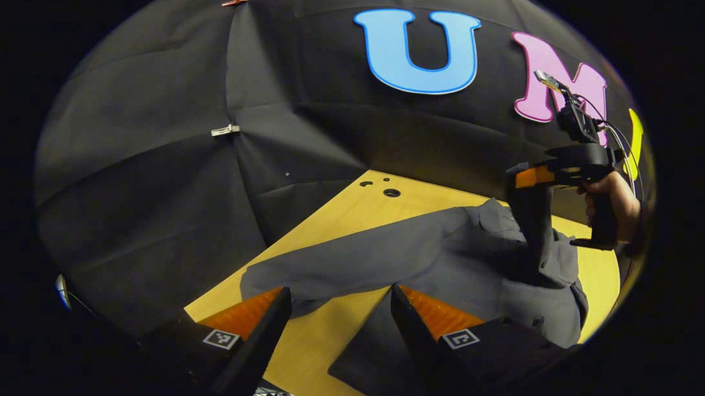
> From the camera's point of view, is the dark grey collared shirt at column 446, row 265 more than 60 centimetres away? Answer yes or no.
No.
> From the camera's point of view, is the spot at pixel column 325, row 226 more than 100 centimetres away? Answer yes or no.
No.
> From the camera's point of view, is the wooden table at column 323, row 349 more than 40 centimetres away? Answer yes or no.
No.
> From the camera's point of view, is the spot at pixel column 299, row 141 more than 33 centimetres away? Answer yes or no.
Yes.
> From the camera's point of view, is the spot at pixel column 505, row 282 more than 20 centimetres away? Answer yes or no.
Yes.
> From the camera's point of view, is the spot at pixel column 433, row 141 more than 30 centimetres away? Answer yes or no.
Yes.
